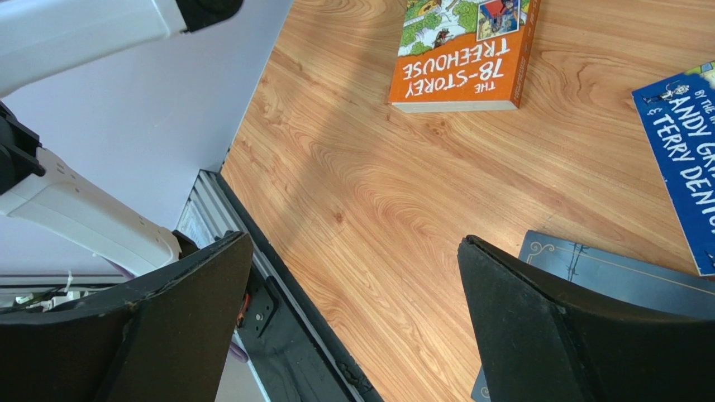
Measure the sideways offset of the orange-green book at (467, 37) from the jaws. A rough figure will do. 11 centimetres right
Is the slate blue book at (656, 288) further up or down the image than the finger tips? down
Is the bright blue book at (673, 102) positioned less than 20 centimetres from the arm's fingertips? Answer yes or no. no
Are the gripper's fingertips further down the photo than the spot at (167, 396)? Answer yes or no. no
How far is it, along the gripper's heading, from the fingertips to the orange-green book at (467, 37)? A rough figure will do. 26 centimetres
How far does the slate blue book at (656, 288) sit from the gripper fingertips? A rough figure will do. 22 centimetres
